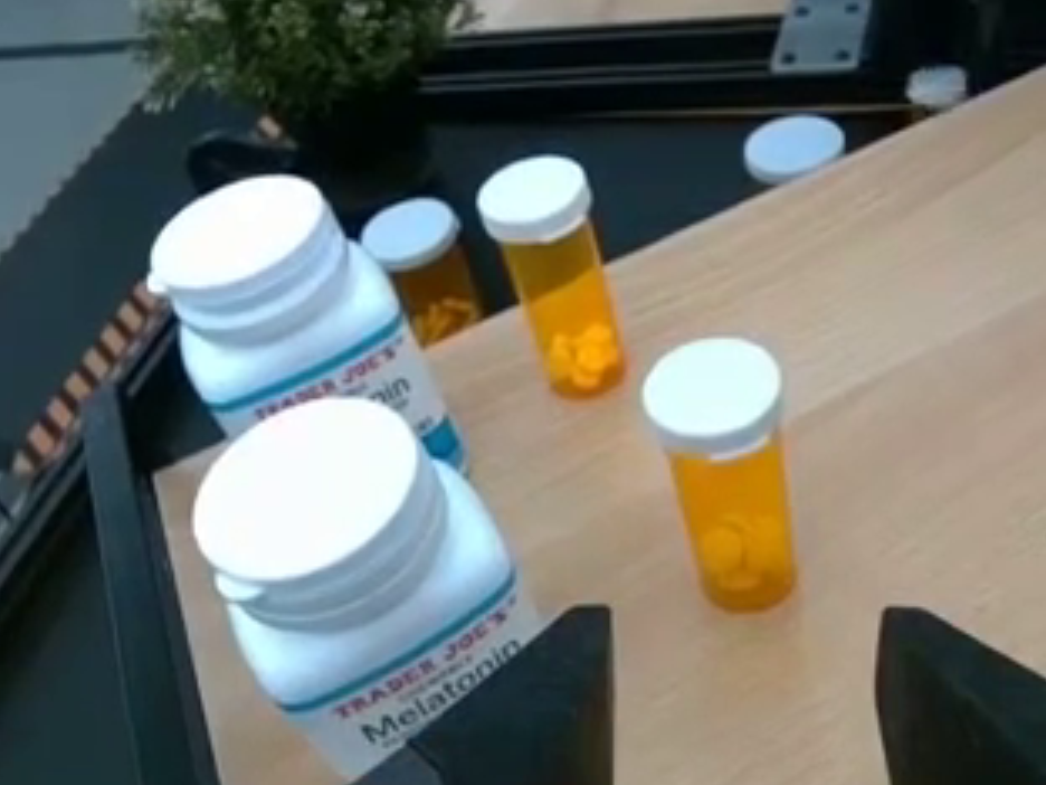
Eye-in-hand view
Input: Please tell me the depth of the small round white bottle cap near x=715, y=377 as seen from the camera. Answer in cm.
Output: 20.7 centimetres from the camera.
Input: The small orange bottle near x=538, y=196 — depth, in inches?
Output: Looks like 10.2 inches.
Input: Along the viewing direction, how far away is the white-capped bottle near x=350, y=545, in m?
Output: I'd say 0.167 metres.
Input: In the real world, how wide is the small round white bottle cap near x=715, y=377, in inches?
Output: Maybe 1.0 inches.
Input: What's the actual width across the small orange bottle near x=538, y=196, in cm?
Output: Something like 2.3 centimetres.
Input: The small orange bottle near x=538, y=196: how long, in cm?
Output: I'd put the small orange bottle near x=538, y=196 at 6.5 centimetres.
